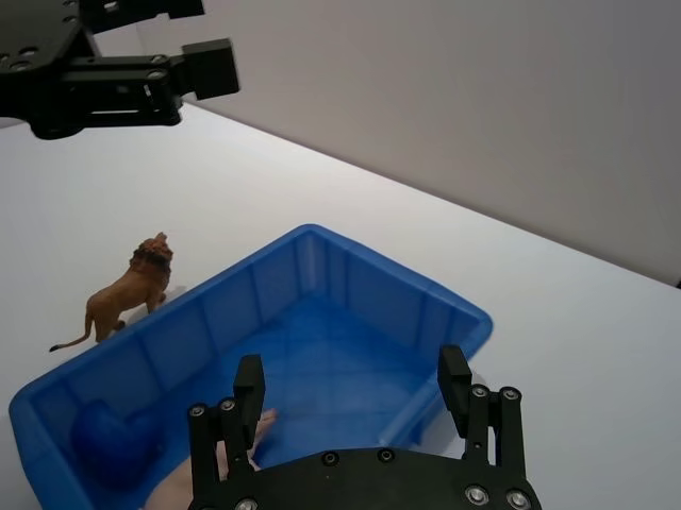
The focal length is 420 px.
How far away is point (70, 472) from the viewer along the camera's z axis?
0.20 meters

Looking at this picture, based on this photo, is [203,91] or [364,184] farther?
[364,184]

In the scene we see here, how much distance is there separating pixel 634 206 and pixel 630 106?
9.5cm

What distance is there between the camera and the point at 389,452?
11.3 centimetres

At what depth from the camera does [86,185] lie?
1.836ft

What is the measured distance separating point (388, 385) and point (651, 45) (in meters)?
0.34

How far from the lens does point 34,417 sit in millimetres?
224

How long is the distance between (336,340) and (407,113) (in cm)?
30.8

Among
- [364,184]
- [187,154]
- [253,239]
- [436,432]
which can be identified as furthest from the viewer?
[187,154]

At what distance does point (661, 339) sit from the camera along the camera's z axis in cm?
35.0

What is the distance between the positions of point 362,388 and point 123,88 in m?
0.25

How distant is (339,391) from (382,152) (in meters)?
0.36

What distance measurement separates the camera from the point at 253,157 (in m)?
0.62

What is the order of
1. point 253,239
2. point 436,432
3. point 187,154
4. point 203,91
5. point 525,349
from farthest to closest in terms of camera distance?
point 187,154, point 253,239, point 525,349, point 436,432, point 203,91

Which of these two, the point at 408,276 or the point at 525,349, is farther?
the point at 525,349

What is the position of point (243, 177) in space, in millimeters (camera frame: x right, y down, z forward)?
(-131, -107, 578)

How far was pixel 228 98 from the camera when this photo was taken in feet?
2.40

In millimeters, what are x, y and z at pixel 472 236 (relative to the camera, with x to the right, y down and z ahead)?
(150, -22, 467)

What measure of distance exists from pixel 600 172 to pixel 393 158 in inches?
9.70

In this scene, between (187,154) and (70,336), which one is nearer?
(70,336)

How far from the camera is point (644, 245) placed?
40.8 cm

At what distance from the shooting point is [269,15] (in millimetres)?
581

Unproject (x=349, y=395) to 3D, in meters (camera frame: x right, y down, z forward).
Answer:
(0.008, 0.104, 0.309)
